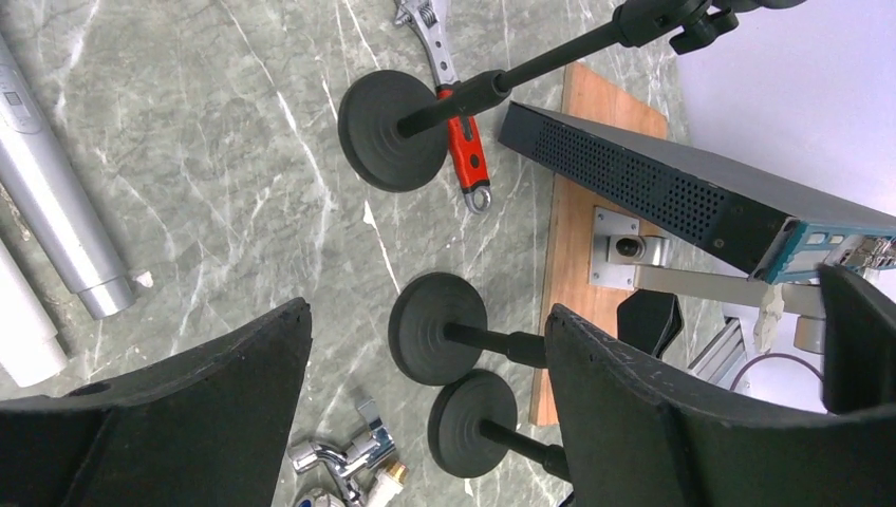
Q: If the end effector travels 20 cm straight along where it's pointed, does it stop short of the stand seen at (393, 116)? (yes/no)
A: Yes
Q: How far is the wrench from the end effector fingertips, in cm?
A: 37.1
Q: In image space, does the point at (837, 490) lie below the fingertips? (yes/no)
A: Yes
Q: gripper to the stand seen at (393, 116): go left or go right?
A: left
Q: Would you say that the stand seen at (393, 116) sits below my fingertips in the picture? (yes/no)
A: No
